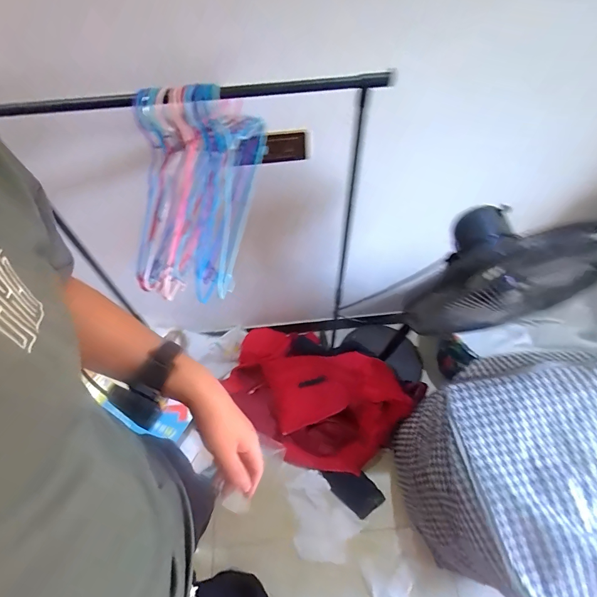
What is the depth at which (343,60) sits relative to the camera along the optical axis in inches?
26.32

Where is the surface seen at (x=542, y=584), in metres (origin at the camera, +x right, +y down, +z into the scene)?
(0.487, 0.571, 0.707)

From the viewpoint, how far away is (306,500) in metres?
1.25

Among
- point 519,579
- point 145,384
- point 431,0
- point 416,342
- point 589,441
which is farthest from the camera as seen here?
point 416,342

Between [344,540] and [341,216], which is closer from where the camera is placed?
[341,216]

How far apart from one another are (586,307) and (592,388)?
1.359 ft

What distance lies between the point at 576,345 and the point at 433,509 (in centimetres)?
66.9

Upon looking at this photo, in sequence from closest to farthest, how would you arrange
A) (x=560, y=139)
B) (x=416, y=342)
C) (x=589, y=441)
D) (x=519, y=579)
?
(x=560, y=139)
(x=519, y=579)
(x=589, y=441)
(x=416, y=342)

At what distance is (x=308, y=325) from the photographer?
4.922 ft

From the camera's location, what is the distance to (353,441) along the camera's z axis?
122.8cm

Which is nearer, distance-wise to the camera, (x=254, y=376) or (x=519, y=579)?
(x=519, y=579)

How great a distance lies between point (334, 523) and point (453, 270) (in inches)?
39.12

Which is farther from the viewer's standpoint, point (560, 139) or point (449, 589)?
point (449, 589)

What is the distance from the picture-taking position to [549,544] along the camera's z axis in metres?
0.72

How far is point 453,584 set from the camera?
1.14 metres

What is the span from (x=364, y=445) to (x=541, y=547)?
0.56m

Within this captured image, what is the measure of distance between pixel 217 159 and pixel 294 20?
0.40m

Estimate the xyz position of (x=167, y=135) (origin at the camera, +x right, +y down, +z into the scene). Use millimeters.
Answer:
(-205, -256, 555)

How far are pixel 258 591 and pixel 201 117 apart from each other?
122.7cm

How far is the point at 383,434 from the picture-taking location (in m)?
1.25

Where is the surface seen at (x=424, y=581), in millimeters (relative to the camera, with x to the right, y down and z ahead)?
(405, 906, 1134)

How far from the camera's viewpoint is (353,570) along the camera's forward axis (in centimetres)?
113.4

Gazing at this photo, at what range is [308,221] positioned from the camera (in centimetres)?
95.1
